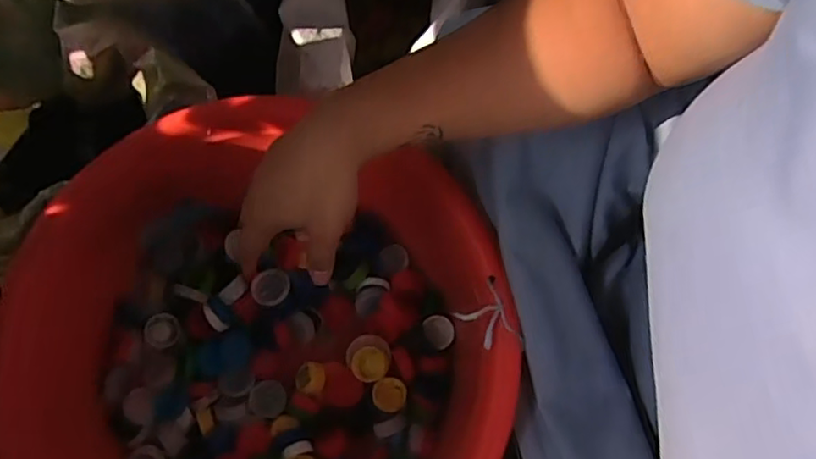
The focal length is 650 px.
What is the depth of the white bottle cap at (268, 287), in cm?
59.3
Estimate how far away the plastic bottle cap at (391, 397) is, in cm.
58.3
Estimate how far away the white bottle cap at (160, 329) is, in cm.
59.7
